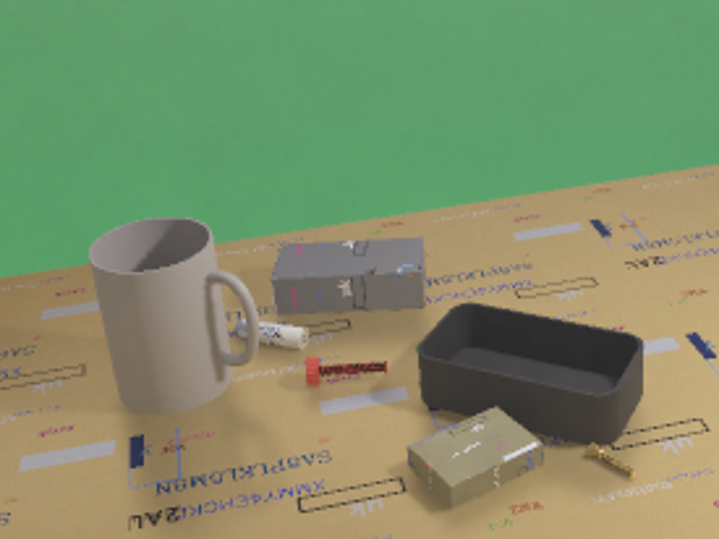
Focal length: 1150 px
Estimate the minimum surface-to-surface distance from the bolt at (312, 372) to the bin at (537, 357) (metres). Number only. 0.034
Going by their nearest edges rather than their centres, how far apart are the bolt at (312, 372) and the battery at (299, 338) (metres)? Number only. 0.038
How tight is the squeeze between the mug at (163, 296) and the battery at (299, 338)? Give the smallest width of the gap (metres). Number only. 0.021
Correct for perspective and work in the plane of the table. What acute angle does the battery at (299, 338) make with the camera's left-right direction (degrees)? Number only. 23
